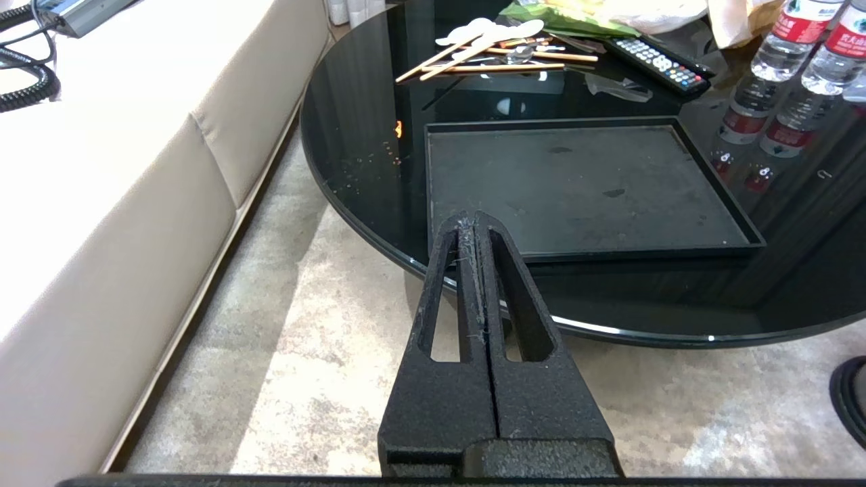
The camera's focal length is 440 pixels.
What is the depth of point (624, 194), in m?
0.529
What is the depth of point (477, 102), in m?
0.671
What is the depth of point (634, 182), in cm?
54.3
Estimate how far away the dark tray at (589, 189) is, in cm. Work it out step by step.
Actual span ≈ 35.6 cm
Endpoints: (427, 195), (723, 185)
Span in pixels = √((723 - 427)² + (195 - 185)²) = 296 px
Depth = focal length × actual span / span in pixels = 440 × 35.6 / 296 = 52.9 cm
